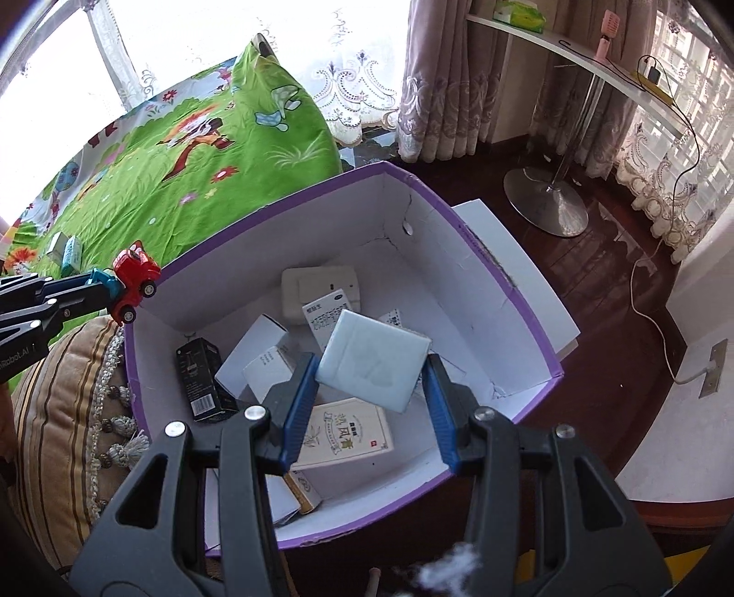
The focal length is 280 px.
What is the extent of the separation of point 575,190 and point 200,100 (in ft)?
5.265

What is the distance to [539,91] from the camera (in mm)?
933

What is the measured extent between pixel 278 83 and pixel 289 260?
0.826 ft

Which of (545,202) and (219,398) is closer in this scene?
(219,398)

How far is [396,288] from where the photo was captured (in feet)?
1.027

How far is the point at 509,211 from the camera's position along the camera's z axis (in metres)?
1.026

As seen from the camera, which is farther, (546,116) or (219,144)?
(546,116)

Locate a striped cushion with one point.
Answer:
(69, 413)

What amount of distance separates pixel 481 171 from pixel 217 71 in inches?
42.87

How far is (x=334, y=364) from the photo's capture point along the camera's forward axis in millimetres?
111

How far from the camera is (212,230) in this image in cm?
23.6

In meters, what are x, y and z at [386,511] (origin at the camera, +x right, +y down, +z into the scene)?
(0.008, 0.130, 0.124)

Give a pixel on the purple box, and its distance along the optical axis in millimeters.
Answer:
(501, 279), 190 millimeters

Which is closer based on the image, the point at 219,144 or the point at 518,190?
the point at 219,144

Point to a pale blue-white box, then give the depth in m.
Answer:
[373,363], 0.111 m

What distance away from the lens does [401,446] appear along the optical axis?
0.235 metres

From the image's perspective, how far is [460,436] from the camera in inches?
2.65

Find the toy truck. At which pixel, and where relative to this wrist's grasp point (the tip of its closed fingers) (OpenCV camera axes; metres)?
[133,280], offset (-0.165, -0.039, 0.014)

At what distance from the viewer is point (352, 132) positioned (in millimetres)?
943

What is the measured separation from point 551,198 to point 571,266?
12.57 inches

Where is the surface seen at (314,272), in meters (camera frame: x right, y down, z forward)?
(-0.063, -0.014, 0.303)
